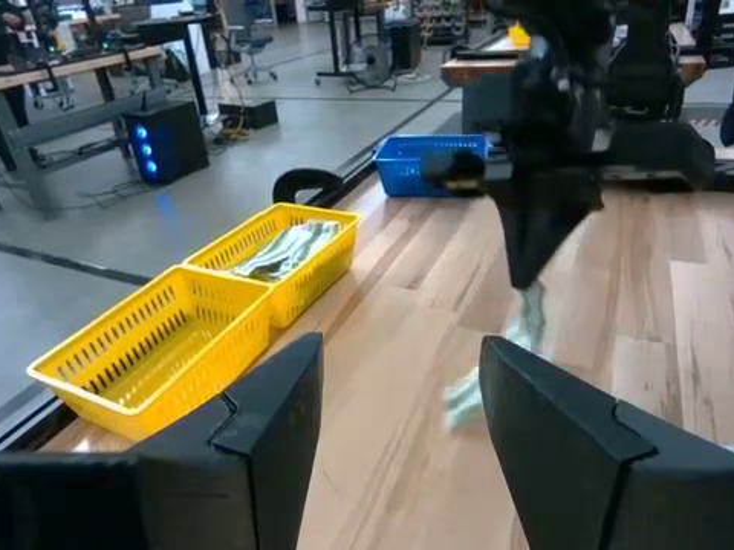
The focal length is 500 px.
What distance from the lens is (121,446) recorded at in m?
0.348

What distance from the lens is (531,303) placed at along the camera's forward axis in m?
0.373

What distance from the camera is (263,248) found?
0.522m

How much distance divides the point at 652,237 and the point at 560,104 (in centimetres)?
32.9

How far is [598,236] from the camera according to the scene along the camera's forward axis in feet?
1.847

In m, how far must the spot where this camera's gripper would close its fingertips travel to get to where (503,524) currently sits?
0.214

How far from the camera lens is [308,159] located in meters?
3.695

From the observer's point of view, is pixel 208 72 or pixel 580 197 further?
pixel 208 72

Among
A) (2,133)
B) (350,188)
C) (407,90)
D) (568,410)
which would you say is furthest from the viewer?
(407,90)

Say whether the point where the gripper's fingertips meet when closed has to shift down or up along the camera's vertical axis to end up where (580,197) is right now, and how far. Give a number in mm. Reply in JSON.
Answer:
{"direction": "up", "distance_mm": 72}

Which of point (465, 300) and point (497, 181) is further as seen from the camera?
point (465, 300)

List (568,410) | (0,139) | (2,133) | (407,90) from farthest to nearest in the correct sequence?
(407,90)
(0,139)
(2,133)
(568,410)

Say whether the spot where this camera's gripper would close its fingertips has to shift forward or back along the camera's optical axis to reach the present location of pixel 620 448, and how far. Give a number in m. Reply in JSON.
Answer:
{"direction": "back", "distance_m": 0.048}

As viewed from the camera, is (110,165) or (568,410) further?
(110,165)

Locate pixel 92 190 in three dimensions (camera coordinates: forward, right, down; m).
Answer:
(3.509, -1.961, -0.607)

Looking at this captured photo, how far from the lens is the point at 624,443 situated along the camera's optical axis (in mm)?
62

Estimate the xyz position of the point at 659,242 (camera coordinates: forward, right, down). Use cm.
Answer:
(54.0, 31.9, -3.6)

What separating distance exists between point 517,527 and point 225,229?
265.2 cm

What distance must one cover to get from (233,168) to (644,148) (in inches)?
144.39

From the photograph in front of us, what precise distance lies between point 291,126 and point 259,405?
15.742 ft

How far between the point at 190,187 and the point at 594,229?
3258 millimetres

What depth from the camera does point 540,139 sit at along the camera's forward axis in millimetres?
324

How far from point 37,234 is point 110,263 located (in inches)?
31.35

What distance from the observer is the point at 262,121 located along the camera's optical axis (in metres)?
4.655

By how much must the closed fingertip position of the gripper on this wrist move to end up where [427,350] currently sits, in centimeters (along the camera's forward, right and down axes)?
(30.5, 4.1, 4.3)

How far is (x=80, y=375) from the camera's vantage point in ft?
1.223

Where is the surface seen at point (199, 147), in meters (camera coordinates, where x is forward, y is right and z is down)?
(3.679, -1.246, -0.950)
